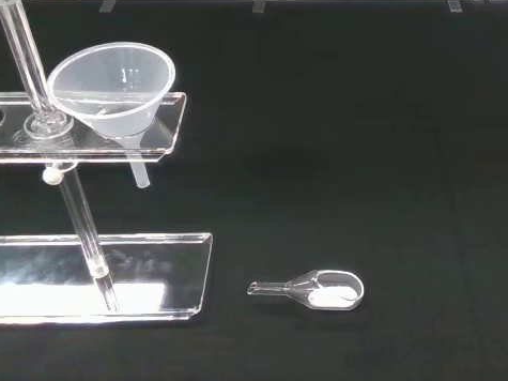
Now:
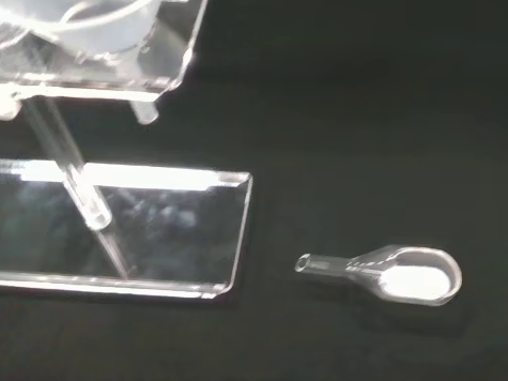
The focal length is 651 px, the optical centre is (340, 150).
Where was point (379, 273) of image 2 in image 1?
[307, 290]
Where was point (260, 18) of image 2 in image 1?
[214, 127]
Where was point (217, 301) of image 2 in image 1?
[191, 321]
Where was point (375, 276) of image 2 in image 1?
[305, 293]
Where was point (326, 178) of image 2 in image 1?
[268, 233]
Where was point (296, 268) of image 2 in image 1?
[248, 291]
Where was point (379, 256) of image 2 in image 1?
[305, 278]
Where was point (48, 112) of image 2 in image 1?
[75, 184]
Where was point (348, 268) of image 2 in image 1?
[284, 288]
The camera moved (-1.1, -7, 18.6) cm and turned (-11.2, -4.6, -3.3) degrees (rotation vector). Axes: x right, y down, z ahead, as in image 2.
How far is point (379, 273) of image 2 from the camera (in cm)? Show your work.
Same point in image 1: (307, 290)
Lens distortion: small
Corrected for the turn = (307, 290) rotated by (11.2, 4.6, 3.3) degrees = (355, 160)
Disparity in y = 160 - 273 = -113 px
Pixels from centre = 160 - 150 = 10 px
Depth = (focal length · move down - pixels from centre · move ahead) / disparity = (651 · (-7) - 10 · 18.6) / (-113) = (-4557 - 186) / (-113) = -4743 / (-113) = 42.0 cm
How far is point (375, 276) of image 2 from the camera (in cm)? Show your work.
Same point in image 1: (305, 293)
Lens distortion: small
Corrected for the turn = (305, 293) rotated by (11.2, 4.6, 3.3) degrees = (353, 163)
Disparity in y = 163 - 276 = -113 px
Pixels from centre = 163 - 150 = 13 px
Depth = (focal length · move down - pixels from centre · move ahead) / disparity = (651 · (-7) - 13 · 18.6) / (-113) = (-4557 - 241.8) / (-113) = -4798.8 / (-113) = 42.5 cm
